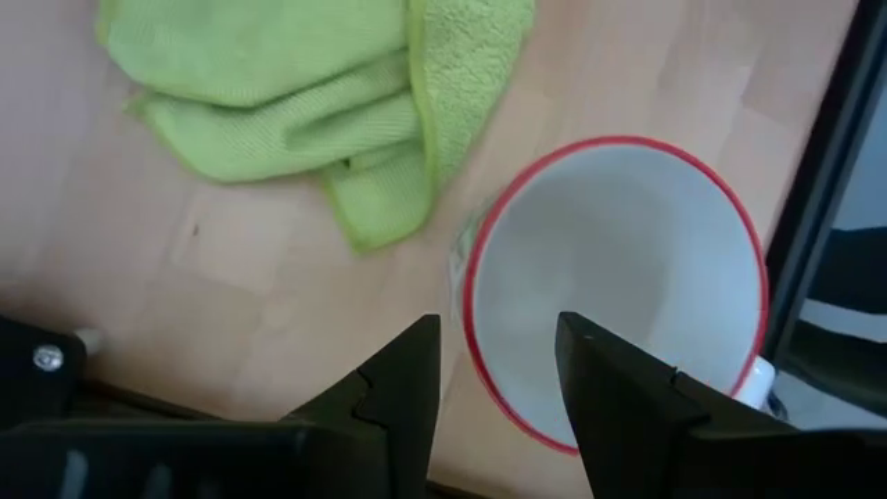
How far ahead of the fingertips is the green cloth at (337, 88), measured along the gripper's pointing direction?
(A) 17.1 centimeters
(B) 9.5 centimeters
B
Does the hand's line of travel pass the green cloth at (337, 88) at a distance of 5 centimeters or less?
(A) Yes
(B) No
B
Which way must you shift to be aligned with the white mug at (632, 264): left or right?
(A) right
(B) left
A
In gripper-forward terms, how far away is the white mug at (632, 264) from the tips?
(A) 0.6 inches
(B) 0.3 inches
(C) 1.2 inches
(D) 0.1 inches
C
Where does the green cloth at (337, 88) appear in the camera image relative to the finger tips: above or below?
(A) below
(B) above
B
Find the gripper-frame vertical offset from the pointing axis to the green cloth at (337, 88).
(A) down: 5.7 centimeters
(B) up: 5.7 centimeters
B
